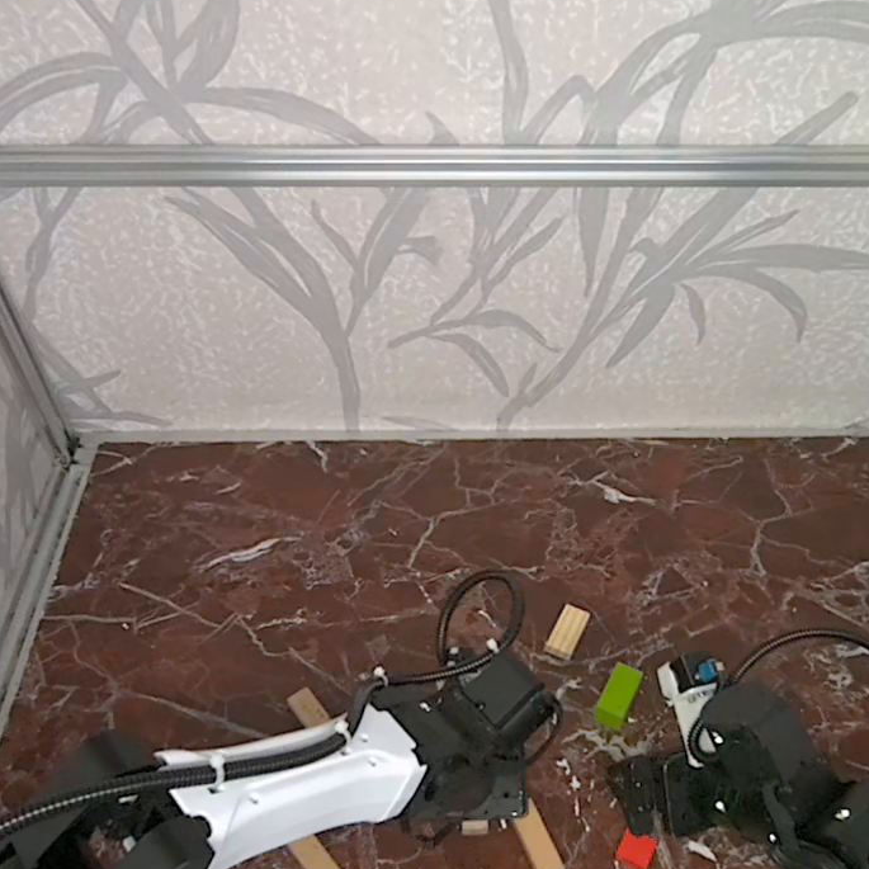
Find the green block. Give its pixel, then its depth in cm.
(618, 693), 97.9 cm
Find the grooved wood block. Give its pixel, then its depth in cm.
(572, 620), 104.1 cm
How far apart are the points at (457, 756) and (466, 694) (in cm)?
7.8
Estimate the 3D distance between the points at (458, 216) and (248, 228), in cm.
23.7
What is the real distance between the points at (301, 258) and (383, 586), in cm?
39.1
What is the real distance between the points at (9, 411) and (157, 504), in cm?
21.6
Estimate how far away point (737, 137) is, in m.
0.97
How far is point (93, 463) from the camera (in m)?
1.22
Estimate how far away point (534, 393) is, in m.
1.24
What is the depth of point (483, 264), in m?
1.09
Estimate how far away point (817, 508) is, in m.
1.17
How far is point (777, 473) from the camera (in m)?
1.21
